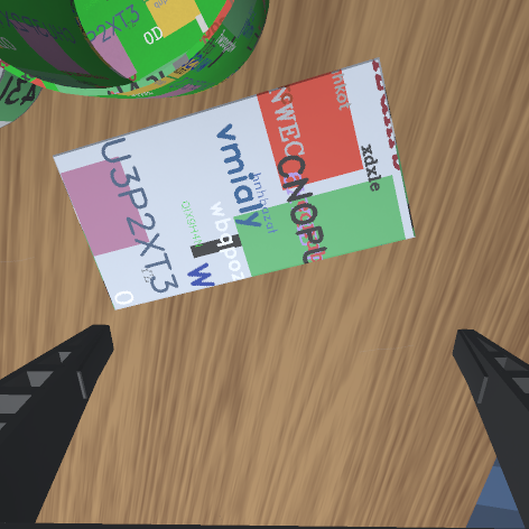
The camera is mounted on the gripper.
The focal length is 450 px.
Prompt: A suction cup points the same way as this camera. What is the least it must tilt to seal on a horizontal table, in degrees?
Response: 18°

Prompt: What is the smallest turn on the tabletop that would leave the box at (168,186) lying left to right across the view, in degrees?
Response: 16°

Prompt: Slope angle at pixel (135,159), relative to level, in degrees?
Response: 0°

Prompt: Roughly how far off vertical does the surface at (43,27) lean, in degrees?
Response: 4°

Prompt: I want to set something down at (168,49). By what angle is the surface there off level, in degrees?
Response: 0°

